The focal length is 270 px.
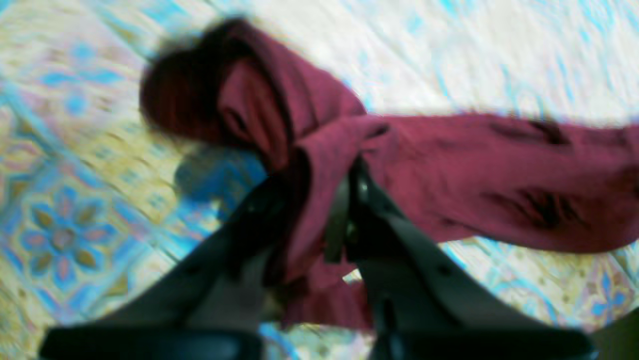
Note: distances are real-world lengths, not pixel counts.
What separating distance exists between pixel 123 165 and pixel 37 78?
0.10 meters

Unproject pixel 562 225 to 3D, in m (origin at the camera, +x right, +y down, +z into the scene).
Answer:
(0.229, 0.041, 0.259)

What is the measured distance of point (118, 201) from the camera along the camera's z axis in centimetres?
20.8

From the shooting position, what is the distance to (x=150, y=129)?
221 millimetres

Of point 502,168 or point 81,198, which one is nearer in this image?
point 81,198

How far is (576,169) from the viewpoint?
0.26 metres

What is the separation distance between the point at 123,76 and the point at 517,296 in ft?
1.33

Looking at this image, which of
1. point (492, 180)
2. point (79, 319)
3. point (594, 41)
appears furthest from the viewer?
point (594, 41)

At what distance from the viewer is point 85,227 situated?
20.2 centimetres

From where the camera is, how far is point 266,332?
204 millimetres

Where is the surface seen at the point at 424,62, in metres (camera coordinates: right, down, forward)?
(0.103, -0.125, 0.282)

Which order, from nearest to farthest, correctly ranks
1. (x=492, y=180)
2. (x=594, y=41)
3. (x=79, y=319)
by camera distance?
1. (x=79, y=319)
2. (x=492, y=180)
3. (x=594, y=41)

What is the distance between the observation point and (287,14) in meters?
0.26

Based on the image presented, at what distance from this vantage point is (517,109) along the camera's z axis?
29.3 cm

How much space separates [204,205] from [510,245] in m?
0.28

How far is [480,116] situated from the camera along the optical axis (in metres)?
0.27

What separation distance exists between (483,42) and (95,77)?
0.38 m

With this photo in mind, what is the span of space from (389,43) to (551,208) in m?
0.23

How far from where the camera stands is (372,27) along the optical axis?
27.8 cm

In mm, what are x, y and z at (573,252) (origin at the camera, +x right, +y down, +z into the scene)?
(247, 69, 266)

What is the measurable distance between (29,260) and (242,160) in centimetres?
16.7

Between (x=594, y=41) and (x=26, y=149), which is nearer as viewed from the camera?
(x=26, y=149)
